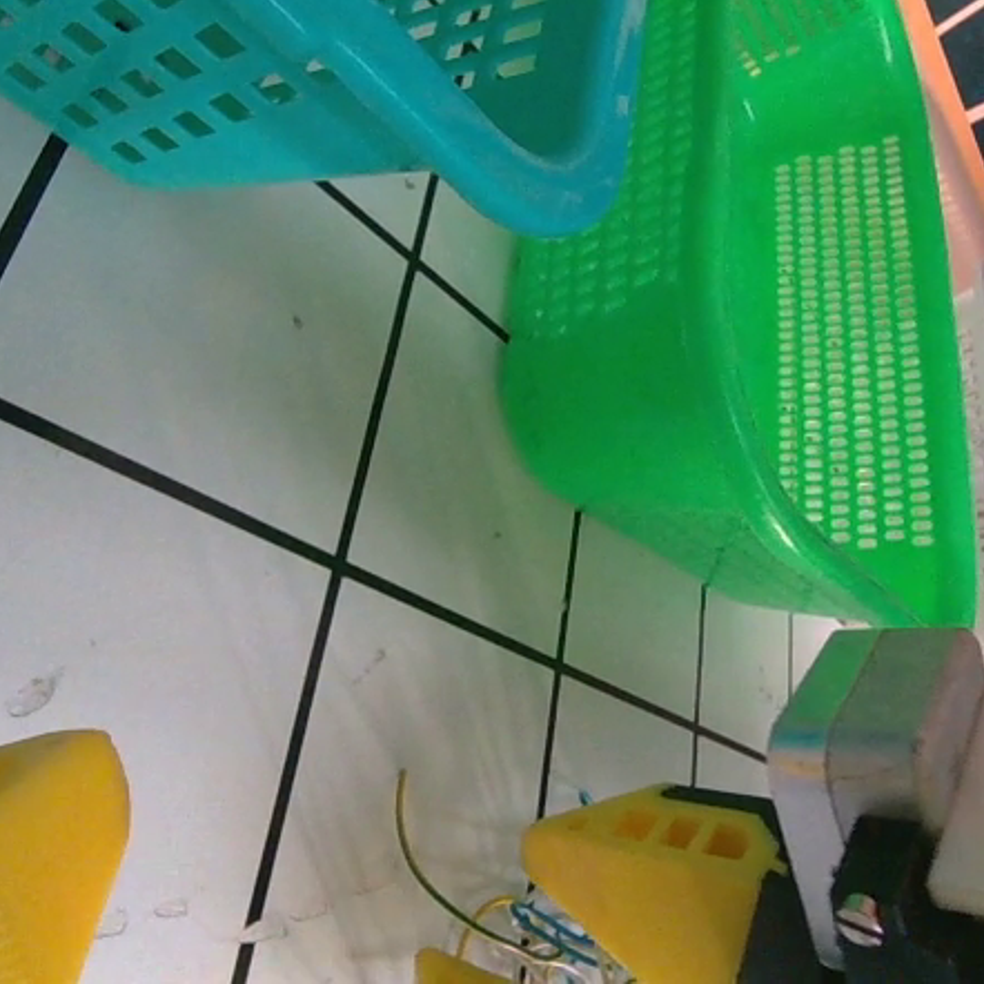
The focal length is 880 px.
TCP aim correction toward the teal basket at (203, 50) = left by 5.5 centimetres and up by 6.8 centimetres
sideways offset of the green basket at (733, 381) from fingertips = right by 4.3 centimetres
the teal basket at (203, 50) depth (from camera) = 13.6 centimetres
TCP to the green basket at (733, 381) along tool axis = 12.7 centimetres
